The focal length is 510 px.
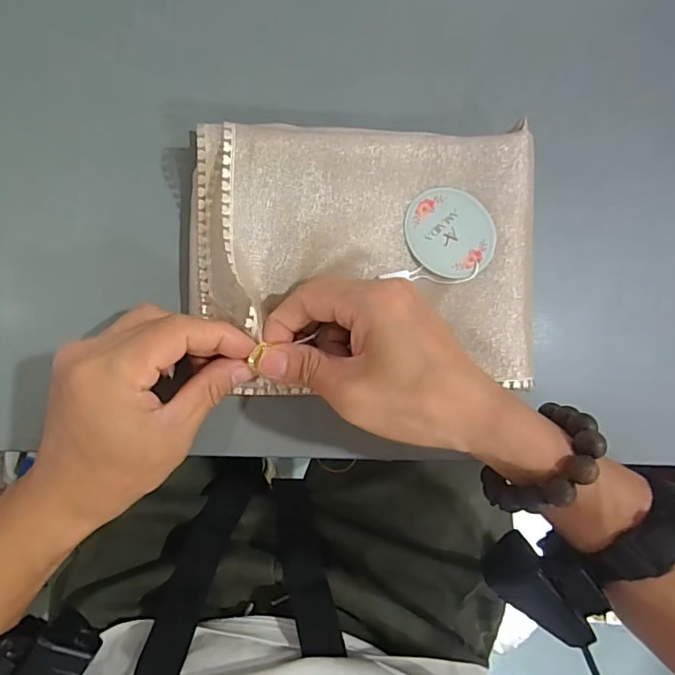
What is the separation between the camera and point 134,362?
23.0 cm

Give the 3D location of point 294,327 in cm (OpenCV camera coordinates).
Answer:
(-2.4, -0.6, 28.3)

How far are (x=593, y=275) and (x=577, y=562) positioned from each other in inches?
12.55

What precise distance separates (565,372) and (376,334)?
0.351 meters

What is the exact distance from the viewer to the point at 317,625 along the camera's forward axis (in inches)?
14.01

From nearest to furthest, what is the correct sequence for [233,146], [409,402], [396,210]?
1. [409,402]
2. [233,146]
3. [396,210]

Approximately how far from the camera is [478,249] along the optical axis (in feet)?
1.046

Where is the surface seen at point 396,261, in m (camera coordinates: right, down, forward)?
(0.035, -0.046, 0.316)

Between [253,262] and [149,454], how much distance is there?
0.121 metres

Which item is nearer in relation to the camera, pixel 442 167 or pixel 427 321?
pixel 427 321

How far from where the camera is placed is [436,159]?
1.066 feet

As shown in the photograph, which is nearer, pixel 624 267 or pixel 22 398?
pixel 22 398

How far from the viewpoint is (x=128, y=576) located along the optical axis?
1.279ft

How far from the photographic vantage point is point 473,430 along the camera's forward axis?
249mm

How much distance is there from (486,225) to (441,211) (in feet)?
0.092

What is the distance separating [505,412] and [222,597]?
0.286 metres

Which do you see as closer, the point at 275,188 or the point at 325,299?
the point at 325,299

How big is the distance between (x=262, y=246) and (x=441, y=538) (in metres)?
0.276

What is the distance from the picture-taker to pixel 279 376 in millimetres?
281

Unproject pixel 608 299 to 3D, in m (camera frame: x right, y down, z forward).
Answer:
(0.252, -0.035, 0.499)

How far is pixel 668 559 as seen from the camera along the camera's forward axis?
253 millimetres

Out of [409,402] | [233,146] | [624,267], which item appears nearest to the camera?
[409,402]

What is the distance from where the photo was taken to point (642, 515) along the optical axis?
0.838 feet
